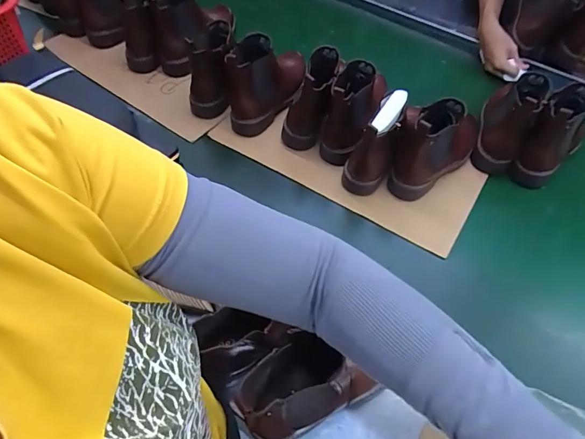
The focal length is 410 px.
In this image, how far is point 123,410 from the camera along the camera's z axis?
21.6 centimetres

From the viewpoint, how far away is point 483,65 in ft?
3.120

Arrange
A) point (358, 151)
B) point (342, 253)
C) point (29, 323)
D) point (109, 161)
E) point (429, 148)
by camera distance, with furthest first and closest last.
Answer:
1. point (358, 151)
2. point (429, 148)
3. point (342, 253)
4. point (109, 161)
5. point (29, 323)

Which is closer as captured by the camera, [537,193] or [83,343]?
[83,343]

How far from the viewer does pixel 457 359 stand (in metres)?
0.251

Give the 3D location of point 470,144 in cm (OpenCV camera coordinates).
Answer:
(33.6, -14.2, 77.8)

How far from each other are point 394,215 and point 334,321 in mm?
479

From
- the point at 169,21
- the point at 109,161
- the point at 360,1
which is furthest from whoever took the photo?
the point at 360,1

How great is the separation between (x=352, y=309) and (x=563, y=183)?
708mm

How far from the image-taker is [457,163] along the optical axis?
0.775 metres

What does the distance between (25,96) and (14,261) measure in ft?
0.269

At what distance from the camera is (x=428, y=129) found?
63.9 cm

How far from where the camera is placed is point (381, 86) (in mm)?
859

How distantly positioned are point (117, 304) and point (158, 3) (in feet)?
2.651

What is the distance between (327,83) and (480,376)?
0.571 metres

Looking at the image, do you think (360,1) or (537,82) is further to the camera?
(360,1)

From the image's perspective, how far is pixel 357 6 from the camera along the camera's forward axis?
107.4cm

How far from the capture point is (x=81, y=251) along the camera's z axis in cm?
20.3

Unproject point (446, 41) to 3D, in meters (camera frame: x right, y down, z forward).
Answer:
(0.382, -0.440, 1.023)

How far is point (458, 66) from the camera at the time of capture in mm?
980

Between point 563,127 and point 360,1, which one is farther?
point 360,1

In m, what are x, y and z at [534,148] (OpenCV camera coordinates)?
(0.429, -0.126, 0.731)

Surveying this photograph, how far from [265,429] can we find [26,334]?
0.351 m
